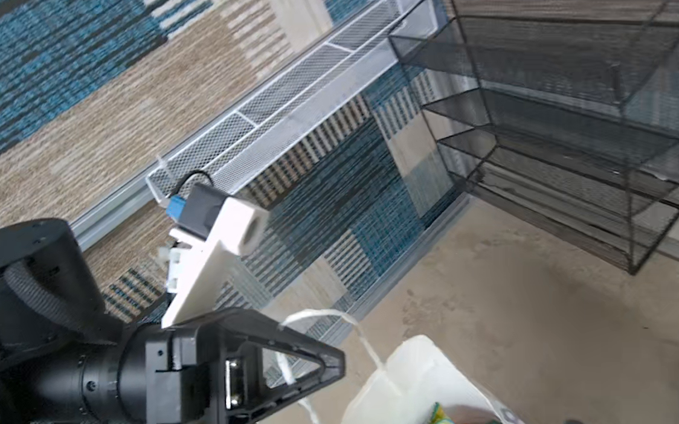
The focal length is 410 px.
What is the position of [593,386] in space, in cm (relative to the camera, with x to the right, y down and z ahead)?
(32.5, 20.8, 48.6)

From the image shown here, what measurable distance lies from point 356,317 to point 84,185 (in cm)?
46.0

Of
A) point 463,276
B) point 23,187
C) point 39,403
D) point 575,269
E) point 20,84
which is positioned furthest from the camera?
point 463,276

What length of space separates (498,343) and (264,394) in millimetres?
430

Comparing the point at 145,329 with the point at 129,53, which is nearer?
the point at 145,329

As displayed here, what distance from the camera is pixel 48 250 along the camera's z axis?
25.0 centimetres

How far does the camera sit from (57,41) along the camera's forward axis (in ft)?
1.58

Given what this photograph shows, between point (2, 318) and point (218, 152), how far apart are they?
0.34 meters

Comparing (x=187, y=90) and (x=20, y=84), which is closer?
(x=20, y=84)

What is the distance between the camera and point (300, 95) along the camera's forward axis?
563 mm

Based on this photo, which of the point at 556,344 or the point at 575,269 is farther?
the point at 575,269

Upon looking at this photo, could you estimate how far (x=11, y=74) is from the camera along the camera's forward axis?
0.47 meters

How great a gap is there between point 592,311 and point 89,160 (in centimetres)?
69.0

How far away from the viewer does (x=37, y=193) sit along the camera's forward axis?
1.707ft

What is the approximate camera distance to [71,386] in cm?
26.6

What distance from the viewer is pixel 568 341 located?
1.758 feet

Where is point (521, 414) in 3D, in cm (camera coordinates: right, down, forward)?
(23.9, 24.7, 50.7)

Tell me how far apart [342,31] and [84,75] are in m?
0.34

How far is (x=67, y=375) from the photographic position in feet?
0.88

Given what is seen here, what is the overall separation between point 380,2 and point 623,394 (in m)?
0.61

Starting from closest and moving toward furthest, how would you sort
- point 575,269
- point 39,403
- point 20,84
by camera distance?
point 39,403 < point 20,84 < point 575,269

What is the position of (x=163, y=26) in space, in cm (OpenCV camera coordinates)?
(-21.1, -21.1, 52.6)

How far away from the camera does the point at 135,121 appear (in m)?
0.55
